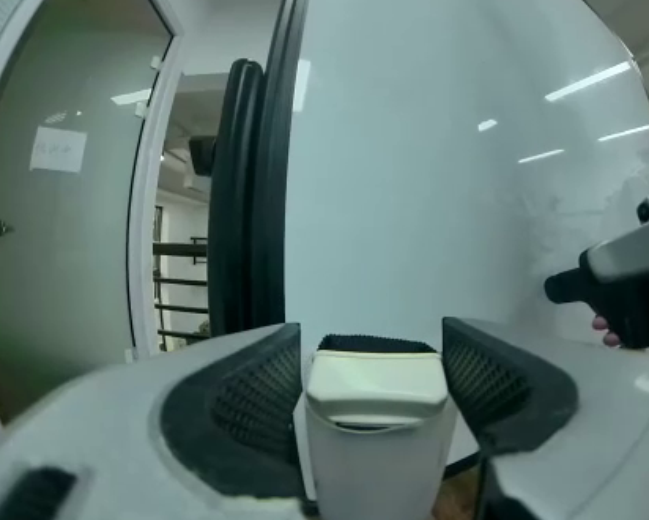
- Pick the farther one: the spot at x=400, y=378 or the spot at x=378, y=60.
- the spot at x=378, y=60
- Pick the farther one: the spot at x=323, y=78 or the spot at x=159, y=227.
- the spot at x=159, y=227
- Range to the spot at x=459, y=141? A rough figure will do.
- ~6 in
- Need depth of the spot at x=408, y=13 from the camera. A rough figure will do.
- ~5 in
